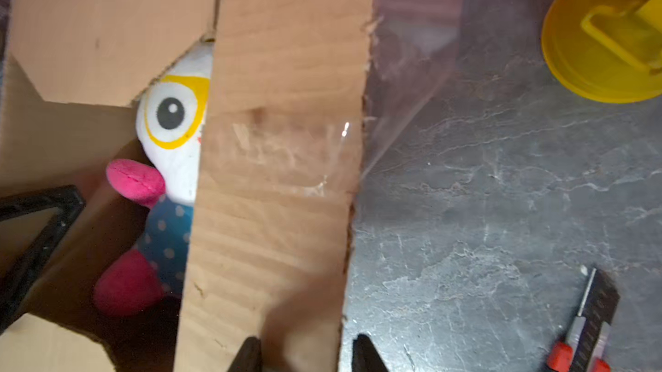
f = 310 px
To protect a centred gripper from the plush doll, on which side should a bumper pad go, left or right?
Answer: Left
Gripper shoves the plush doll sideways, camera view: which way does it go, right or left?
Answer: Left
